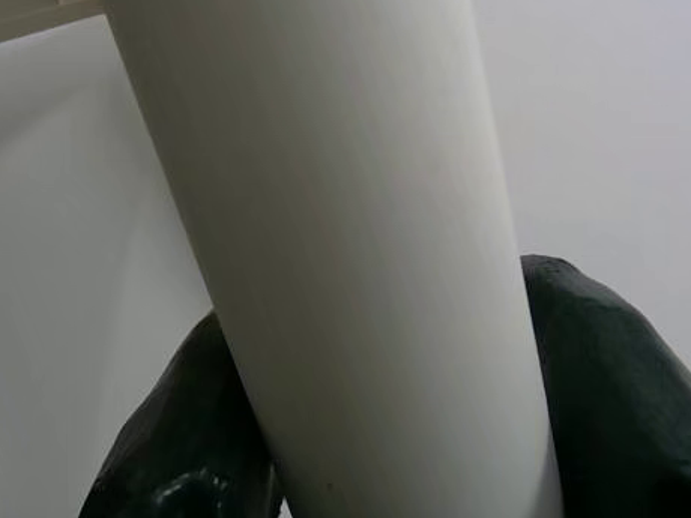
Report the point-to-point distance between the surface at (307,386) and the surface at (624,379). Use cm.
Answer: 3.1
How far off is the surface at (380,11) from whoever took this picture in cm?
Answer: 5.4
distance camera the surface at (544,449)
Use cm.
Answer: 6.5
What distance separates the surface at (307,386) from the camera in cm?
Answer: 6.2
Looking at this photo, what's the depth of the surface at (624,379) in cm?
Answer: 6.0
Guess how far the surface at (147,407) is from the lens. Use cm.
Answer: 6.4
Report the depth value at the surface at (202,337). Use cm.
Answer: 7.1
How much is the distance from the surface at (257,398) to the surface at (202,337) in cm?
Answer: 1.0
